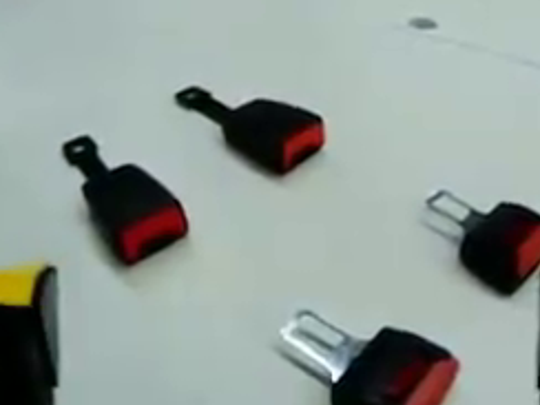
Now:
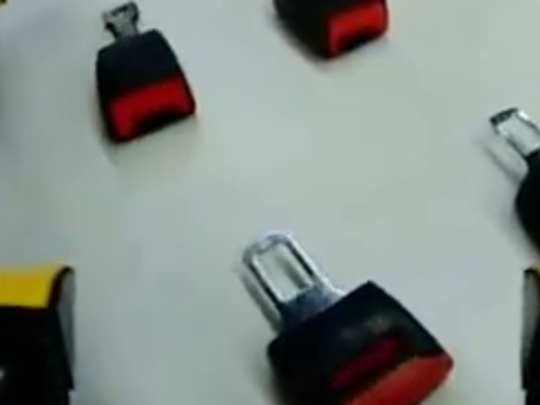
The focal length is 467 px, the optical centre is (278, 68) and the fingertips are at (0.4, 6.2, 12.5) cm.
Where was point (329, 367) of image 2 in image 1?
[381, 385]
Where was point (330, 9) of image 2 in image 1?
[281, 134]
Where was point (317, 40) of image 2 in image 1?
[271, 159]
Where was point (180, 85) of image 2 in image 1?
[177, 212]
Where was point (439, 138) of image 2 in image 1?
[386, 222]
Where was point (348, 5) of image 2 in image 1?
[294, 128]
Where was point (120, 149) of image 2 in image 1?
[131, 270]
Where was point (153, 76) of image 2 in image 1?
[154, 207]
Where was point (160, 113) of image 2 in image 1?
[162, 237]
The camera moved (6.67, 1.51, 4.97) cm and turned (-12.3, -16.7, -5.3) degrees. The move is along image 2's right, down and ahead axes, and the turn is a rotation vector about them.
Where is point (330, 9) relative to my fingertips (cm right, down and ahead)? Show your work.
In image 1: (281, 134)
Lens distortion: small
Corrected for the turn = (281, 134) rotated by (12.3, 16.7, 5.3) degrees = (419, 40)
Disparity in x = 419 - 330 = 89 px
Pixels from centre = 419 - 278 = 141 px
Depth = (focal length × move right - pixels from centre × move ahead) / disparity = (467 × 6.67 - 141 × 4.97) / 89 = (3114.89 - 700.77) / 89 = 2414.12 / 89 = 27.1 cm
Right of the camera = (x - centre x) × depth / focal length = (330 - 278) × 27.1 / 467 = 3.0 cm
Down from the camera = (y - centre y) × depth / focal length = (9 - 68) × 27.1 / 467 = -3.4 cm
Offset = (right, down, depth) - fingertips = (3.0, -3.4, 27.1) - (0.4, 6.2, 12.5) = (2.6, -9.6, 14.6) cm
Would closing now pinch that exact spot? no
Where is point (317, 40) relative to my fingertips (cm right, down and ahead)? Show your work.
In image 1: (271, 159)
Lens distortion: small
Corrected for the turn = (271, 159) rotated by (12.3, 16.7, 5.3) degrees = (406, 64)
Disparity in x = 406 - 317 = 89 px
Pixels from centre = 406 - 278 = 128 px
Depth = (focal length × move right - pixels from centre × move ahead) / disparity = (467 × 6.67 - 128 × 4.97) / 89 = (3114.89 - 636.16) / 89 = 2478.73 / 89 = 27.9 cm
Right of the camera = (x - centre x) × depth / focal length = (317 - 278) × 27.9 / 467 = 2.3 cm
Down from the camera = (y - centre y) × depth / focal length = (40 - 68) × 27.9 / 467 = -1.7 cm
Offset = (right, down, depth) - fingertips = (2.3, -1.7, 27.9) - (0.4, 6.2, 12.5) = (1.9, -7.9, 15.4) cm
Would closing now pinch that exact spot? no
